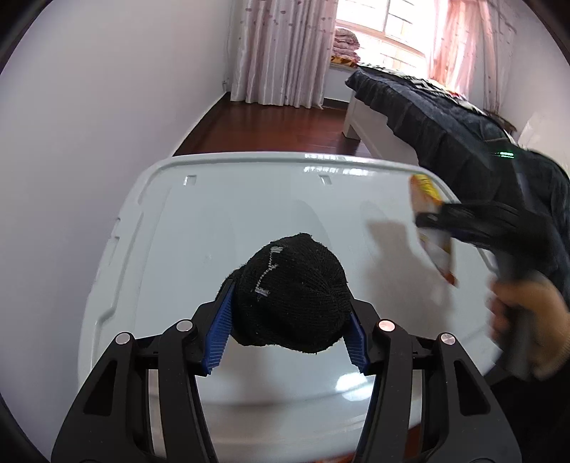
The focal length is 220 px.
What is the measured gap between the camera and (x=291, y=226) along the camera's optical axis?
285mm

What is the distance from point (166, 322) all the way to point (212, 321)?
147 mm

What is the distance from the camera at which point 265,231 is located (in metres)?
0.275

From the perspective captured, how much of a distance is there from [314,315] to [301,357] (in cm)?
12.6

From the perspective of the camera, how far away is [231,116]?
4.807 ft

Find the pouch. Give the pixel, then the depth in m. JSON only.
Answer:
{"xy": [427, 199], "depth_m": 0.223}

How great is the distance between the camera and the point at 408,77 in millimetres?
696

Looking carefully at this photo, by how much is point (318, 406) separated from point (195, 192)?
1.036 feet

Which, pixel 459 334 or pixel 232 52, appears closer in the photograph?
pixel 459 334

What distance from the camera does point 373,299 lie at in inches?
8.90

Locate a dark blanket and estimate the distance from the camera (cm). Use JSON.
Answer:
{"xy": [445, 117], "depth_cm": 45.7}

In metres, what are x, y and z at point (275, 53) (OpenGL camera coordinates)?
(-0.090, 1.405, -1.302)

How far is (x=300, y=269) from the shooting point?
0.313 feet

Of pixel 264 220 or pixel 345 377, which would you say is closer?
pixel 345 377

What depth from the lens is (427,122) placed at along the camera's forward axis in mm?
511

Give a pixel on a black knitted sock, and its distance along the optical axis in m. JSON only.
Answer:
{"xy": [291, 292], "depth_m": 0.088}

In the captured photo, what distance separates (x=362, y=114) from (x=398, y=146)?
1.499ft

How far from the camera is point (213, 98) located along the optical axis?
1.309 metres

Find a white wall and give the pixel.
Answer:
[89, 124]

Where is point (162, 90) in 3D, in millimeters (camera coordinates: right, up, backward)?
(-487, 555, -630)

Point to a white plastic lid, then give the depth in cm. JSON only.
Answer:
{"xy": [213, 220], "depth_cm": 27.7}

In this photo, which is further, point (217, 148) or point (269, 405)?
point (217, 148)
